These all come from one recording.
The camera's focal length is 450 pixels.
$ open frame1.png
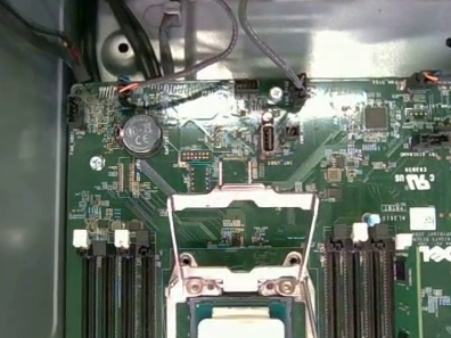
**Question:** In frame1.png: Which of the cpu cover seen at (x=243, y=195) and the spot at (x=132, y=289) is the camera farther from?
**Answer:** spot at (x=132, y=289)

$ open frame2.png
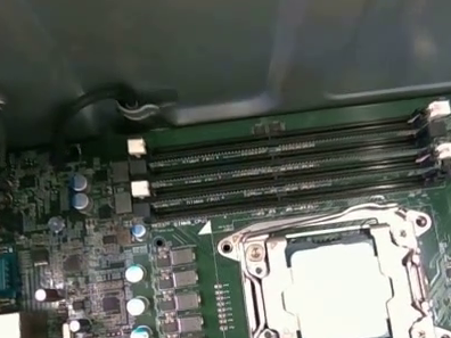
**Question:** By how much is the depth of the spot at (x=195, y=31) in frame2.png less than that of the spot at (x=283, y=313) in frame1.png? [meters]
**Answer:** 0.058

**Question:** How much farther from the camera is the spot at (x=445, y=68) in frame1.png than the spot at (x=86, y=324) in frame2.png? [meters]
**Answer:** 0.062

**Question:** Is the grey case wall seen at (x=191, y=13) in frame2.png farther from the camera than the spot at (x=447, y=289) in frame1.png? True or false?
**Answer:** false

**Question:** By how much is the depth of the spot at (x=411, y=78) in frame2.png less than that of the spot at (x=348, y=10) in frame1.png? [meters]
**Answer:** 0.048

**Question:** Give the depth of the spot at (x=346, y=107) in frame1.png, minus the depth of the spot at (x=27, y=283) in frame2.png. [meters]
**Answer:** 0.032

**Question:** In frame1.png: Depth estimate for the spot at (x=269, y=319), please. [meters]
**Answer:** 0.216

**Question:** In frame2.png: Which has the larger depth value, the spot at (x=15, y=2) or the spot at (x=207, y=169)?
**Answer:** spot at (x=207, y=169)

